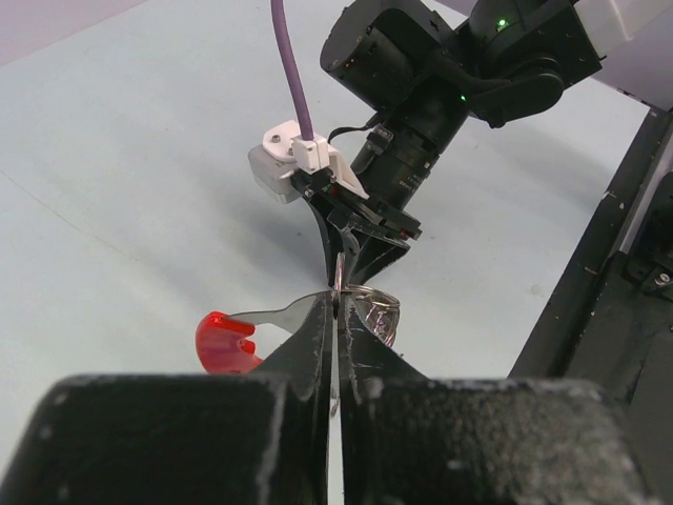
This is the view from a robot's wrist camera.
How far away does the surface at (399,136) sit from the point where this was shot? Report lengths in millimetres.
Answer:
Roughly 307 millimetres.
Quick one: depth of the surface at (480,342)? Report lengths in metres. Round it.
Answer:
That's 0.40 metres.
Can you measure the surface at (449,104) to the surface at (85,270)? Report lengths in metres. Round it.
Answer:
Close to 0.36 metres.
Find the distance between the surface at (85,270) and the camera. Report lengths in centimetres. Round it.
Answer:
39 centimetres, roughly.
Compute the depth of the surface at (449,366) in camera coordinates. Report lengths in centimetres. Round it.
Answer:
Somewhere near 38 centimetres.
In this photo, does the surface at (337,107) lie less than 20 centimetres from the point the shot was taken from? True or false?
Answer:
False.
